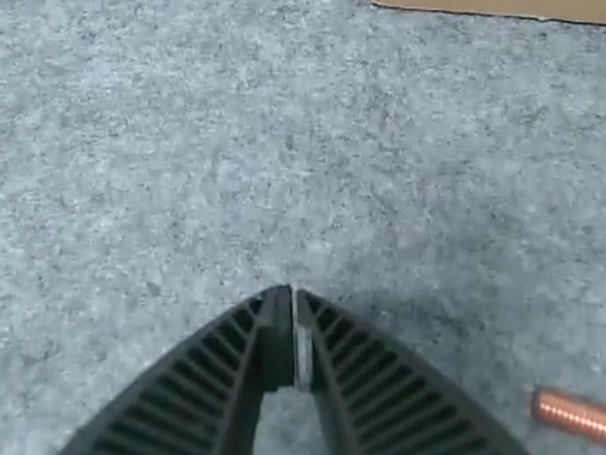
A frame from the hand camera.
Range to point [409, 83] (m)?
0.228 m
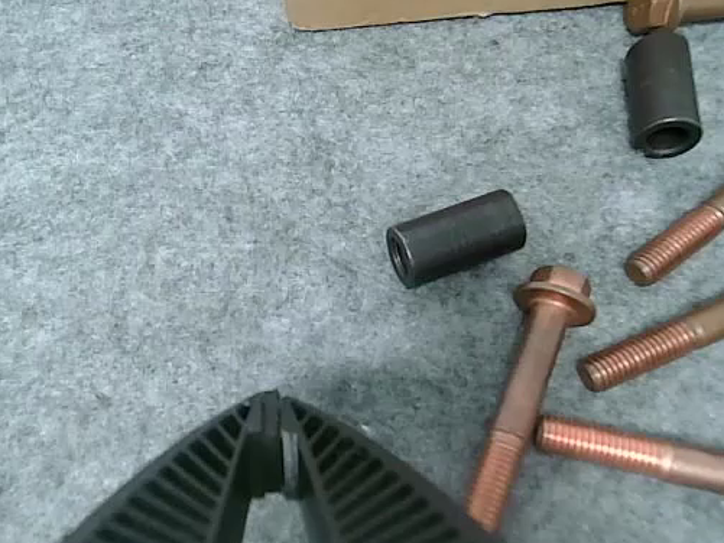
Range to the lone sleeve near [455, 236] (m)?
0.175 m
